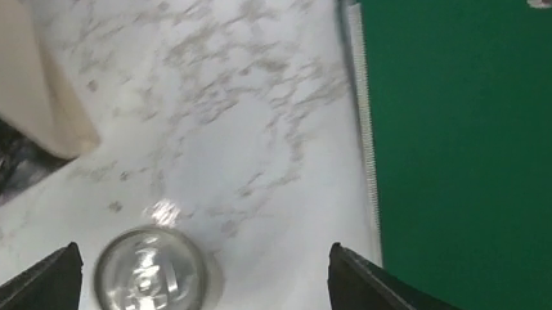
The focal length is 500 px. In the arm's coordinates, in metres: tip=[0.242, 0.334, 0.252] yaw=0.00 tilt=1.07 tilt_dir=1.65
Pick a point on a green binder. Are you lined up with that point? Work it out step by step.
Green binder: at (485, 55)
Going straight down, the gripper lands at: (251, 277)
Gap right in the image: about 0.161 m
Gap up in the image: about 0.140 m
Image right, in the arm's axes = (cos(yaw), sin(yaw)) = (cos(0.00), sin(0.00)) = (1.000, 0.000)
Image up, in the arm's axes = (-sin(yaw), cos(yaw)) = (0.000, 1.000)
Move = gap right * image right + gap up * image up = 0.161 * (1.000, 0.000) + 0.140 * (0.000, 1.000) = (0.161, 0.140) m
Target = tip + move = (0.242, 0.334) + (0.161, 0.140) = (0.403, 0.474) m
Length of the move = sqrt(0.161^2 + 0.140^2) = 0.213 m
Lined up (within 0.02 m)? 0.213 >= 0.02, so no
